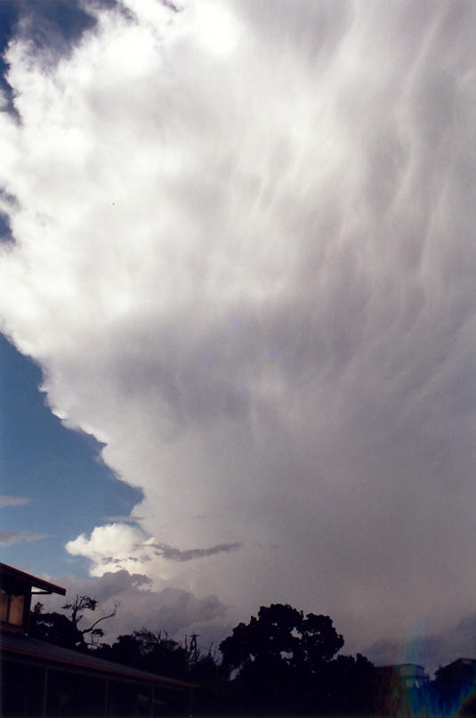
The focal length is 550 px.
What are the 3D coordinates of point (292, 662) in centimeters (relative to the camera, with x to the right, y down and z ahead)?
(470, 2622, 4759)

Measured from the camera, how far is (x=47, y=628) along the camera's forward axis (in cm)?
5644

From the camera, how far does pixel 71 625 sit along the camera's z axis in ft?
194

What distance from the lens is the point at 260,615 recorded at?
51219mm

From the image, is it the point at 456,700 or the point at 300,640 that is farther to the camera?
the point at 300,640

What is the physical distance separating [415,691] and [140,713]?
28605 millimetres

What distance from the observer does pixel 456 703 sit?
3984 centimetres

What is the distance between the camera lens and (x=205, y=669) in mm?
64312

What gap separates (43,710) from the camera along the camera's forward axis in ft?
56.2

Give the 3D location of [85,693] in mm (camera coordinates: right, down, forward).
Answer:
(-6191, 13596, 22375)

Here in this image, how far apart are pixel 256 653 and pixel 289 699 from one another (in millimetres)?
5925

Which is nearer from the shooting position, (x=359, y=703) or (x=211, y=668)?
(x=359, y=703)

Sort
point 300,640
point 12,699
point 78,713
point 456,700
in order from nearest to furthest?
point 12,699
point 78,713
point 456,700
point 300,640

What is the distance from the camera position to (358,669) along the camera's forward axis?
44.3 metres

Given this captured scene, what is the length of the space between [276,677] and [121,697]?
2353 centimetres

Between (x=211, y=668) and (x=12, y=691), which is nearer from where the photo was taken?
(x=12, y=691)

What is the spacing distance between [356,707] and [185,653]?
119ft

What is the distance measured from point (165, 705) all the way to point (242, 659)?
15.1 metres

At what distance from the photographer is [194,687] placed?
2862 centimetres

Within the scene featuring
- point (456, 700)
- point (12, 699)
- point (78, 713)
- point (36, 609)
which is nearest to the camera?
point (12, 699)

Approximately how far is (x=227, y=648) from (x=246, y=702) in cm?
593

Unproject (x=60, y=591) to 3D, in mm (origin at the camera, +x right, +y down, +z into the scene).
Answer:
(-7990, 10500, 24812)

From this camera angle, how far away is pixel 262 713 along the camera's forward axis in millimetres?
41125
